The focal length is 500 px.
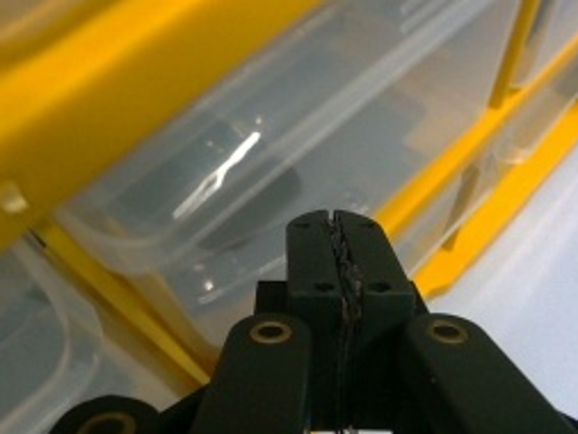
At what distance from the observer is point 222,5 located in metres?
0.05

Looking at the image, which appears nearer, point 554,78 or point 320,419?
point 320,419

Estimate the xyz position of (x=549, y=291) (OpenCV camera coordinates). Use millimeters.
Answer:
(131, 37, 248)

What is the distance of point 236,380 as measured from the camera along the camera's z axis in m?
0.06

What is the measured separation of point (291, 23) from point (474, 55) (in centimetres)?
8.9

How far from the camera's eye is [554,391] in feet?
0.73

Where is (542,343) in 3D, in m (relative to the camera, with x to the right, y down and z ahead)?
(0.121, 0.061, 0.235)

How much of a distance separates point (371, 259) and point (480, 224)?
17.1 centimetres

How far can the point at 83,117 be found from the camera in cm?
4.9

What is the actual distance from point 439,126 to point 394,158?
0.061ft

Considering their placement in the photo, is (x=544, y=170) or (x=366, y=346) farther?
(x=544, y=170)

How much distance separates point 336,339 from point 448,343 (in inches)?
0.72

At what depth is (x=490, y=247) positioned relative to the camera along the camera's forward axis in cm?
26.4

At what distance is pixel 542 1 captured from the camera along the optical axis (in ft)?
0.46

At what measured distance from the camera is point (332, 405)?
8.3 centimetres

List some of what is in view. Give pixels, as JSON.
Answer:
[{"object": "clear drawer", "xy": [279, 179]}]

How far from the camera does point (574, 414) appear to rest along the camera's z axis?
21.8 cm

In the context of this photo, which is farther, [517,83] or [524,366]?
[524,366]
